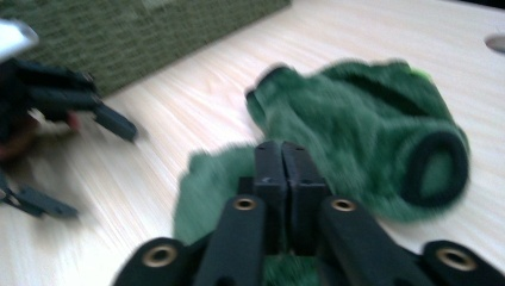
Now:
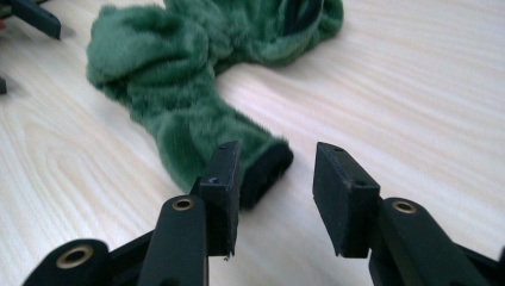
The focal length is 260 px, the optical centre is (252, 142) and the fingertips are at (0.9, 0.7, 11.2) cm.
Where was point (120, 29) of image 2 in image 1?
[211, 197]
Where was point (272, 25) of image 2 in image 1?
[387, 174]
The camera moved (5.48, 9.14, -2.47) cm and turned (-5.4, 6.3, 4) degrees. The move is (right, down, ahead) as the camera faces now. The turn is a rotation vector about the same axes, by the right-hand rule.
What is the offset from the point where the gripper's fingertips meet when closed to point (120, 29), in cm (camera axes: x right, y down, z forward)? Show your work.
In image 1: (211, 197)
Lens distortion: small
Without the rotation = (211, 197) rotated by (5.4, -6.3, -4) degrees = (185, 177)
Shift in y = 177 - 29 = 148 px
Pixels from centre = 177 - 142 = 35 px
Depth = (focal length * move down - pixels from centre * move ahead) / shift = (260 * 9.14 - 35 * (-2.47)) / 148 = (2376.4 - (-86.45)) / 148 = 2462.85 / 148 = 16.6 cm
Right of the camera = (x - centre x) * depth / focal length = (120 - 252) * 16.6 / 260 = -8.4 cm
Down from the camera = (y - centre y) * depth / focal length = (29 - 142) * 16.6 / 260 = -7.2 cm
Offset = (right, down, depth) - fingertips = (-8.4, -7.2, 16.6) - (0.9, 0.7, 11.2) = (-9.3, -7.9, 5.4) cm
Between the fingers? no
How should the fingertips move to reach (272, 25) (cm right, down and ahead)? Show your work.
In image 1: (387, 174)
Lens distortion: small
Without the rotation = (387, 174) rotated by (5.4, -6.3, -4) degrees = (353, 140)
Shift in y = 140 - 25 = 115 px
Pixels from centre = 140 - 142 = -2 px
Depth = (focal length * move down - pixels from centre * move ahead) / shift = (260 * 9.14 - (-2) * (-2.47)) / 115 = (2376.4 - 4.94) / 115 = 2371.46 / 115 = 20.6 cm
Right of the camera = (x - centre x) * depth / focal length = (272 - 252) * 20.6 / 260 = 1.6 cm
Down from the camera = (y - centre y) * depth / focal length = (25 - 142) * 20.6 / 260 = -9.3 cm
Offset = (right, down, depth) - fingertips = (1.6, -9.3, 20.6) - (0.9, 0.7, 11.2) = (0.7, -10.0, 9.4) cm
Between the fingers? no
